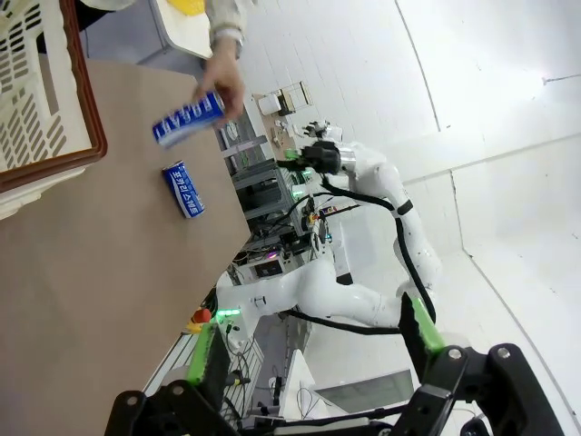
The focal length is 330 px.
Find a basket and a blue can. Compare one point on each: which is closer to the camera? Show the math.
Basket: pixel (51, 129), depth ≈ 27.3 cm
Blue can: pixel (180, 183), depth ≈ 72.2 cm
Compare the depths: 27.3 < 72.2
Closer to the camera: basket
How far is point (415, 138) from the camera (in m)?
4.00
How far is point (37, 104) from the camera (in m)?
0.27
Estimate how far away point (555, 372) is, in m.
2.13
